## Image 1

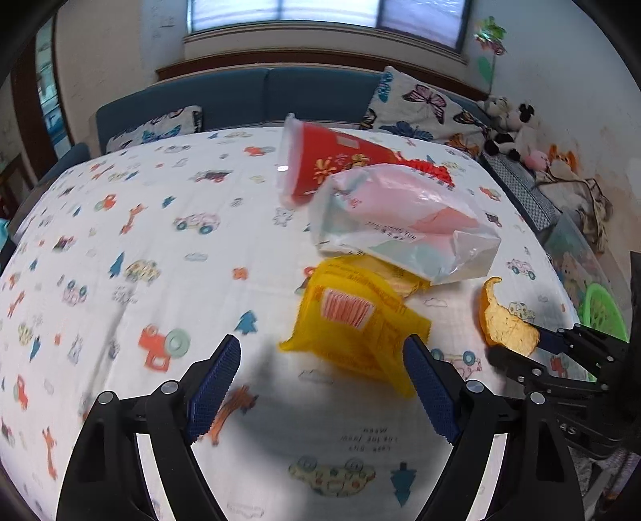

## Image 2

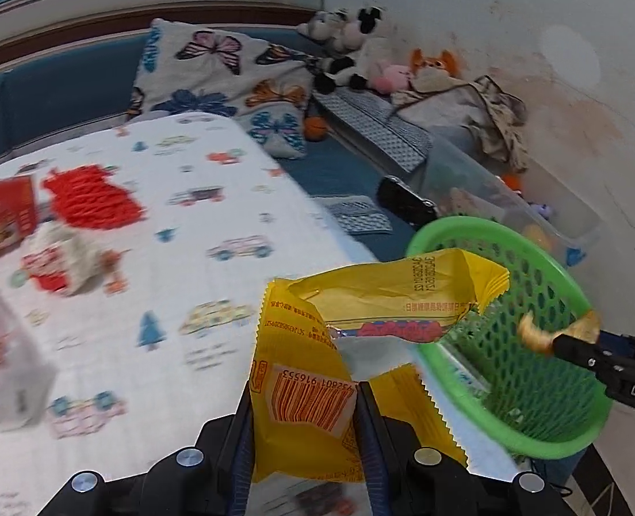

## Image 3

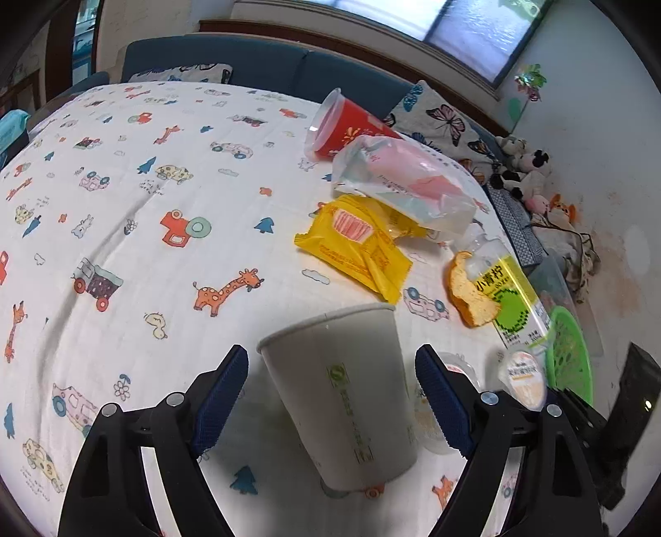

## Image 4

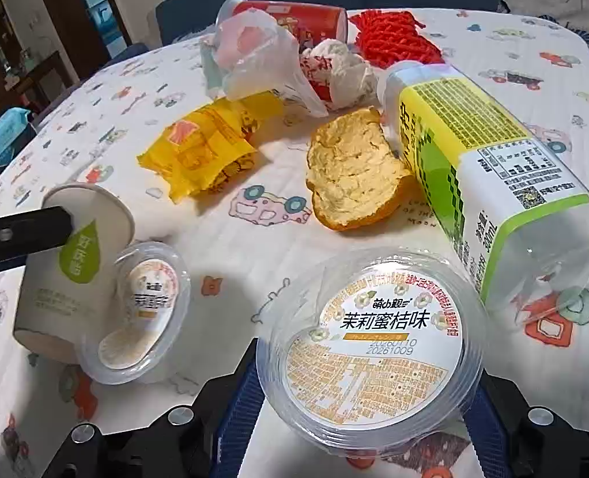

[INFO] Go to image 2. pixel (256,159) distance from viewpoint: 400 mm
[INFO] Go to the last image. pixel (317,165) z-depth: 194 mm
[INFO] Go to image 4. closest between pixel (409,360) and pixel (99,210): pixel (409,360)
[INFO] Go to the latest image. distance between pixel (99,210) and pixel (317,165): 125 mm
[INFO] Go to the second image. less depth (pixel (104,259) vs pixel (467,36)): pixel (104,259)
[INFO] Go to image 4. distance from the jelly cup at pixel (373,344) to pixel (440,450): 51 mm
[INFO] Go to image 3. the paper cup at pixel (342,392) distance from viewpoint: 98 mm
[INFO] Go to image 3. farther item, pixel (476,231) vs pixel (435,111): pixel (435,111)
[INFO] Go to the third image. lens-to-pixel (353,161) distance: 210 mm
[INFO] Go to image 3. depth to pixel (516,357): 173 mm
